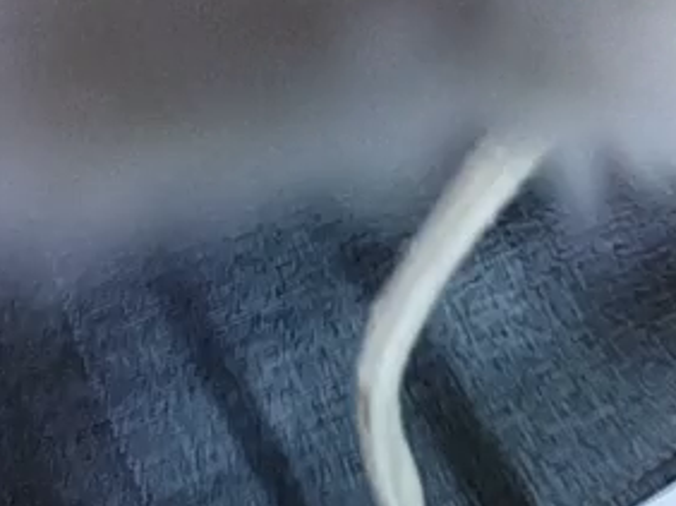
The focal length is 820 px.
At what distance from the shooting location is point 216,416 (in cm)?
15.5

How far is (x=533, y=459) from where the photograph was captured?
0.15 m

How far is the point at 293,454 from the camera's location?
154 millimetres

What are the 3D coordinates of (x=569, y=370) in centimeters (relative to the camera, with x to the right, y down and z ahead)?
(4.8, 2.4, 16.3)

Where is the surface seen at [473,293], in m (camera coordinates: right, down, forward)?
(0.028, 0.008, 0.169)

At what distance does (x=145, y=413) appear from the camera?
6.04 inches

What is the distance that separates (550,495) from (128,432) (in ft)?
0.27

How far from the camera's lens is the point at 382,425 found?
0.516 feet

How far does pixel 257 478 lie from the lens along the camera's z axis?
151 mm

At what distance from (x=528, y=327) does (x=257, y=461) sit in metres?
0.06

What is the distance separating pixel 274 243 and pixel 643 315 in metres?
0.08

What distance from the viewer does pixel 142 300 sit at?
0.538 ft

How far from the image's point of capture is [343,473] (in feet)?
0.50

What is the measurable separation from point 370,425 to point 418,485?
0.049 feet

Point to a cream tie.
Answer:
[379, 394]
